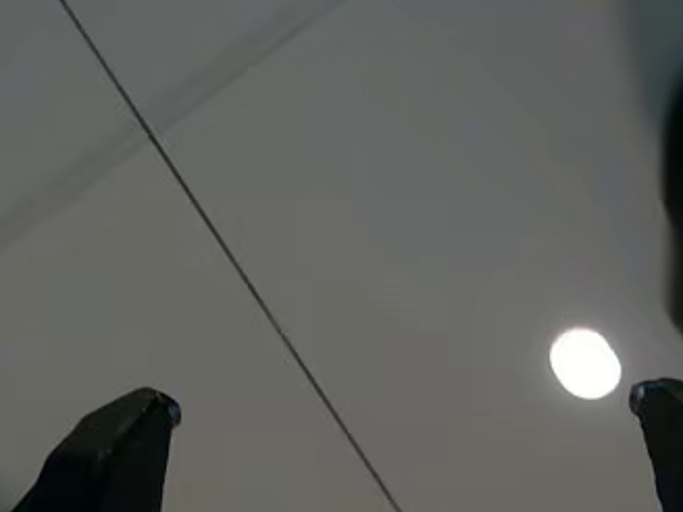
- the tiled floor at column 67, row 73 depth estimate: 67.8 cm
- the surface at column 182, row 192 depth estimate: 68.5 cm
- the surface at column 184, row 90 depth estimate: 66.0 cm
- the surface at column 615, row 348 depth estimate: 65.6 cm
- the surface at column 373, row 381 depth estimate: 70.7 cm
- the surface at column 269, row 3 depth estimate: 62.9 cm
